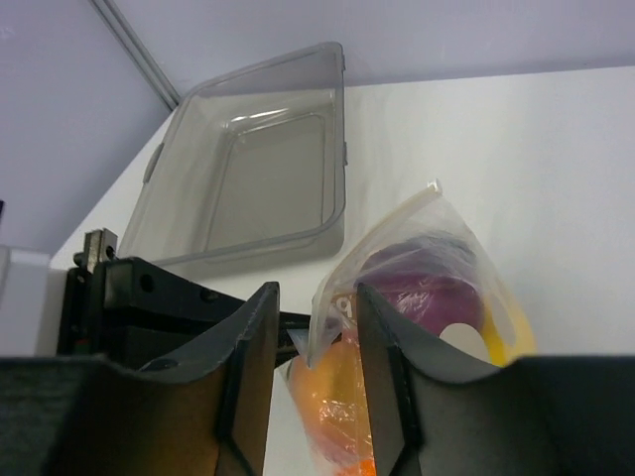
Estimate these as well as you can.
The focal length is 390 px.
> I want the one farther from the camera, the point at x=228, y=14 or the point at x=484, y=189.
point at x=228, y=14
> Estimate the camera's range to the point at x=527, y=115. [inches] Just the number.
21.0
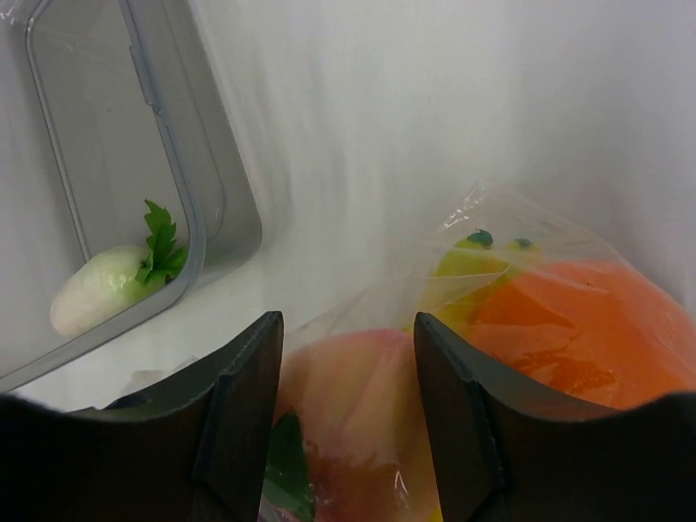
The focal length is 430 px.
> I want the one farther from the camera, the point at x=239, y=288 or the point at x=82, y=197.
point at x=82, y=197
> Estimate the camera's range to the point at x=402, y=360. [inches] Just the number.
6.0
